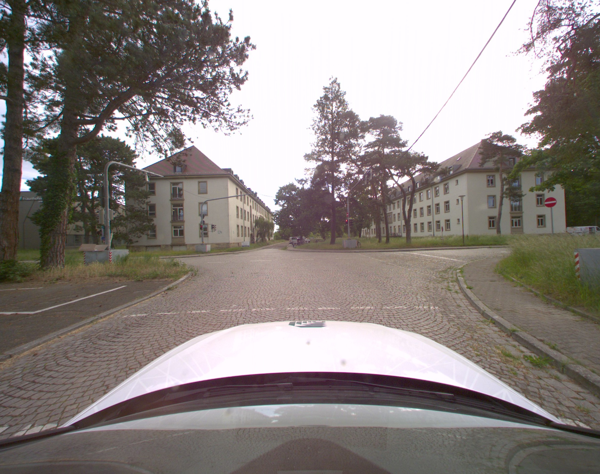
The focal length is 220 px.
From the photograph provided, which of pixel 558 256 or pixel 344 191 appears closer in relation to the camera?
pixel 558 256

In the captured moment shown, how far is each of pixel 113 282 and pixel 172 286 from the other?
8.24 ft

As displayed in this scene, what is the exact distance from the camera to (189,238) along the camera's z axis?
36.5 metres

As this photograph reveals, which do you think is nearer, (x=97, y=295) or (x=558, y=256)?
(x=558, y=256)

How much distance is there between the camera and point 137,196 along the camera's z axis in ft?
99.0

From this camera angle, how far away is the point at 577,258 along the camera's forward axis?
4486 millimetres

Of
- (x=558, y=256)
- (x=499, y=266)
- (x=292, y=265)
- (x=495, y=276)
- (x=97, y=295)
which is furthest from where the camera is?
(x=292, y=265)

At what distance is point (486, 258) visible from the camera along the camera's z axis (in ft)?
42.1

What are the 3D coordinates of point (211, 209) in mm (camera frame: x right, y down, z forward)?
(-15076, -4210, 36582)

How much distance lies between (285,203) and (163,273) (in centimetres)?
4058

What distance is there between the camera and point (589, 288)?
4.13 m

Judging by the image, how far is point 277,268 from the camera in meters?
11.1

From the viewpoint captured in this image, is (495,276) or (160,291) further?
(495,276)

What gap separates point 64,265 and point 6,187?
11.7 ft

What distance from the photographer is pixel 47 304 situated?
5565 millimetres

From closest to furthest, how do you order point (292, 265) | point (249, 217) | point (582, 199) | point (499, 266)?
point (499, 266), point (292, 265), point (249, 217), point (582, 199)

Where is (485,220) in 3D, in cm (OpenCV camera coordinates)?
(3050, -244, 3772)

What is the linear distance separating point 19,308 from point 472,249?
1057 inches

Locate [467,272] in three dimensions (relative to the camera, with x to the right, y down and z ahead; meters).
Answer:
(6.36, 1.41, 8.75)

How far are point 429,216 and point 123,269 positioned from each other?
5297cm

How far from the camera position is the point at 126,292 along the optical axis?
22.1ft

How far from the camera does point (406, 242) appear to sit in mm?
25056

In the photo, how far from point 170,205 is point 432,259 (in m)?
37.7
